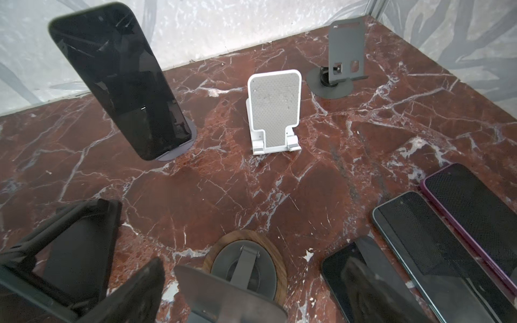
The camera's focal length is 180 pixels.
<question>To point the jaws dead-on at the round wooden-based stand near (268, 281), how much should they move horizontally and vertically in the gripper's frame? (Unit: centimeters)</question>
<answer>Move 1.9 centimeters right and 9.8 centimeters down.</answer>
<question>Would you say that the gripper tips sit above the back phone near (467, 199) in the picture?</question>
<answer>No.</answer>
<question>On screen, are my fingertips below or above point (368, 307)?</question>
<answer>The fingertips appear above point (368, 307) in the photo.</answer>
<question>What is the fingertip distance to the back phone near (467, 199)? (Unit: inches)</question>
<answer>11.8 inches.</answer>
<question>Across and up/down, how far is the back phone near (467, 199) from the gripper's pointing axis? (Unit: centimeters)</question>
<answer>In the tool frame, pointing the fingers straight at the back phone near (467, 199) calls for a shift of 27.1 centimeters right and 5.2 centimeters down.</answer>
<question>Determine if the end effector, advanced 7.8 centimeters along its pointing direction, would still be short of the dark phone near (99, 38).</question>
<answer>yes</answer>
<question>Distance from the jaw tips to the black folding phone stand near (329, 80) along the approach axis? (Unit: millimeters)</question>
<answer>The black folding phone stand near (329, 80): 253 millimeters.</answer>
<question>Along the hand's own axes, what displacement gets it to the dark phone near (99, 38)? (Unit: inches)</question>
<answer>It's 5.5 inches left, 4.3 inches up and 5.6 inches forward.</answer>
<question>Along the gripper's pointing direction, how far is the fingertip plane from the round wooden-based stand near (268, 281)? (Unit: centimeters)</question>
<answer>5.3 centimeters or so.</answer>
